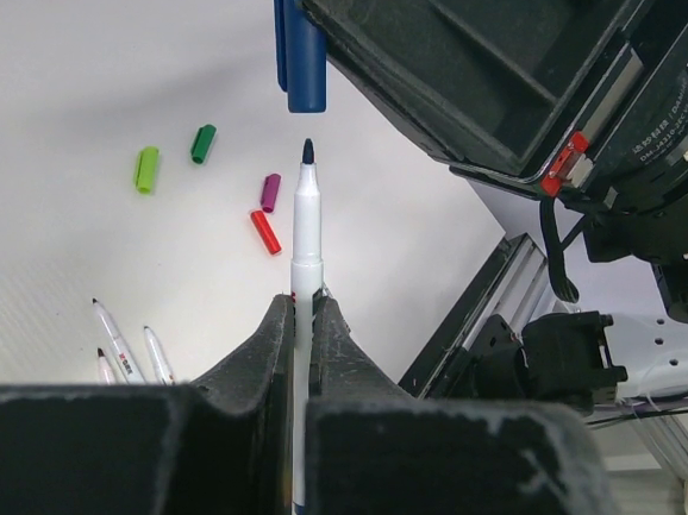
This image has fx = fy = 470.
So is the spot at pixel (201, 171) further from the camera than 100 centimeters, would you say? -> no
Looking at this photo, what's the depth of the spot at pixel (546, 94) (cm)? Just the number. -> 13.7
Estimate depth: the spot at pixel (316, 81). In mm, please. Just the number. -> 124
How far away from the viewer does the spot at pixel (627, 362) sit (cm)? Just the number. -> 38.5
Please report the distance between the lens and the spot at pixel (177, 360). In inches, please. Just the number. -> 13.2
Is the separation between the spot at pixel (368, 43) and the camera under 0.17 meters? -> yes
